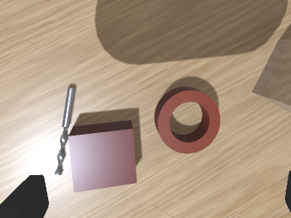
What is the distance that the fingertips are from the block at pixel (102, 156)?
4.3 inches
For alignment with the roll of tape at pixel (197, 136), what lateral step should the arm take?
Right 1.0 inches
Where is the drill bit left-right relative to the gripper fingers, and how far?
Left 3.0 inches
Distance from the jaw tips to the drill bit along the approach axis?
4.1 inches
